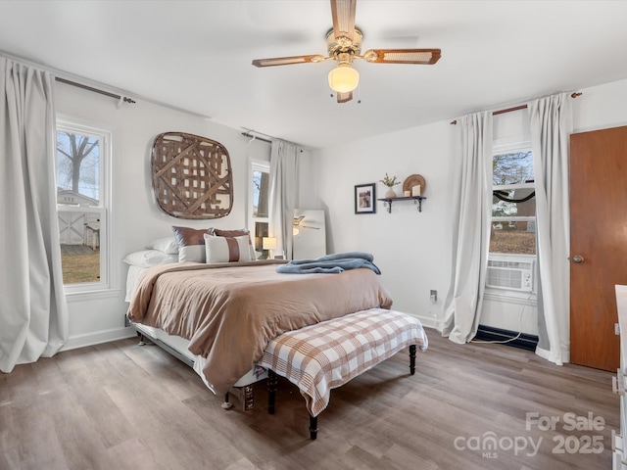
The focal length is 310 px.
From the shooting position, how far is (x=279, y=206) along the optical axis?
15.2 ft

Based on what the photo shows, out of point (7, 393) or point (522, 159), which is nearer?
point (7, 393)

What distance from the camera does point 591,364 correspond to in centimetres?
275

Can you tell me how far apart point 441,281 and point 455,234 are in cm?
62

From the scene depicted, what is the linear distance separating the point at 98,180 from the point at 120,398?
2.18 meters

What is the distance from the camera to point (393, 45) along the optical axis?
231 centimetres

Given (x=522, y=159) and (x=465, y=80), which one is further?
(x=522, y=159)

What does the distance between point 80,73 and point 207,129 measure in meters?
1.37

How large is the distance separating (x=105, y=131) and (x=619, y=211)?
4835mm

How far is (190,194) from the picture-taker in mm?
3760

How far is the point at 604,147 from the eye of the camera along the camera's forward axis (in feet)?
9.04

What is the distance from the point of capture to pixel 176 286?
2.38m

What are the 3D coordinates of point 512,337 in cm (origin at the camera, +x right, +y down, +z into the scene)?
(212, 109, 333)

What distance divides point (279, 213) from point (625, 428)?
4069 mm

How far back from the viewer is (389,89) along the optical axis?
9.86 ft

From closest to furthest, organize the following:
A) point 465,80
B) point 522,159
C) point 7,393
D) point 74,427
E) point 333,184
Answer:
point 74,427
point 7,393
point 465,80
point 522,159
point 333,184

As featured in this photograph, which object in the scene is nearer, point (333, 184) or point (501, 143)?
point (501, 143)

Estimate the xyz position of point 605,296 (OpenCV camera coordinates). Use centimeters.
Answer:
(255, 53, 272)

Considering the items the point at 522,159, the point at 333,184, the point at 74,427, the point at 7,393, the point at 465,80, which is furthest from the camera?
the point at 333,184

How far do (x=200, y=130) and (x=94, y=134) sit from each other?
1.12 meters

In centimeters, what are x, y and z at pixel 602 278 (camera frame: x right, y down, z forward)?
(254, 38, 274)

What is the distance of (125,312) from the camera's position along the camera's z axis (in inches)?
129

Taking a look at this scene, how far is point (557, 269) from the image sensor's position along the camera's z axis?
9.78 feet
